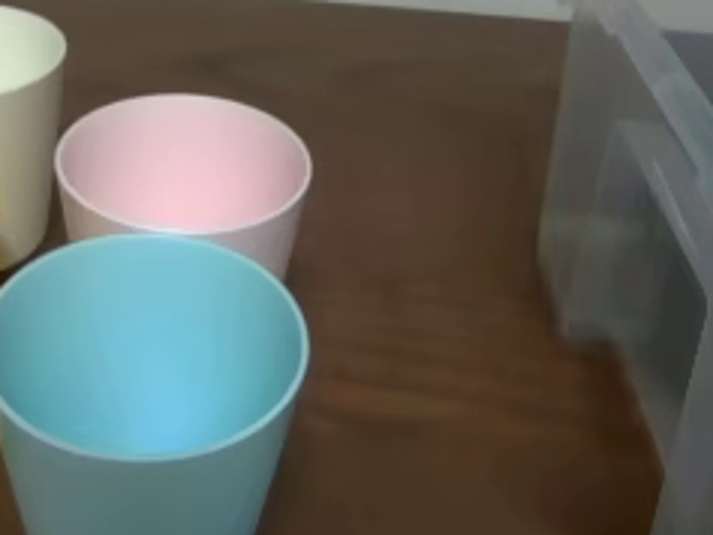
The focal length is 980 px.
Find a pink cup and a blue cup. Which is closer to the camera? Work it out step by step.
Pink cup: pixel (175, 163), depth ~ 36.9 cm
Blue cup: pixel (142, 332), depth ~ 27.8 cm
Comparison: 27.8 < 36.9
Answer: blue cup
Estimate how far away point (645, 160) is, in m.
0.296
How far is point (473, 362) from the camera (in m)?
0.352
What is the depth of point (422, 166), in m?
0.460
